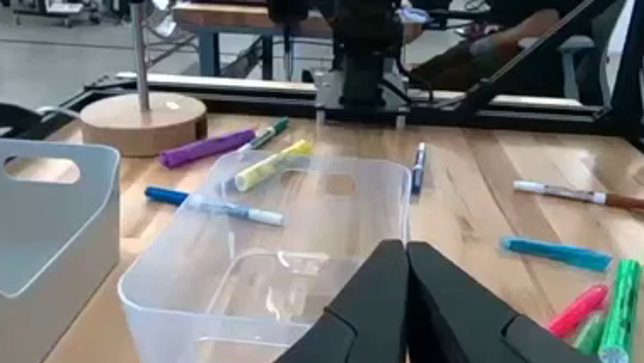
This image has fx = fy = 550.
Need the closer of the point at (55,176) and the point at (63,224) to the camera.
The point at (63,224).
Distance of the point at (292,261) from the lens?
17 inches.
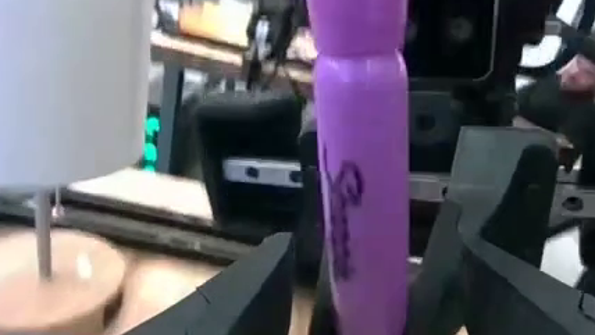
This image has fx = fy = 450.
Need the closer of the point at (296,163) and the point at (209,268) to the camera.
The point at (296,163).
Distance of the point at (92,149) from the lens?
14 inches.
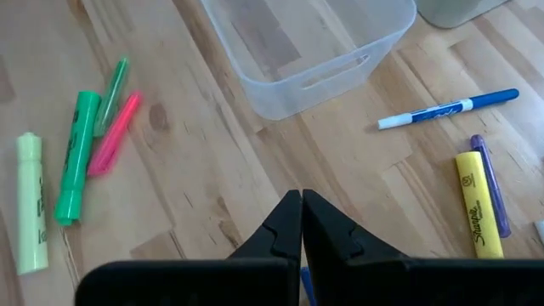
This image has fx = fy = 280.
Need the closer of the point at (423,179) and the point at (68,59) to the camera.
The point at (423,179).
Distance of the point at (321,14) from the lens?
12 inches.
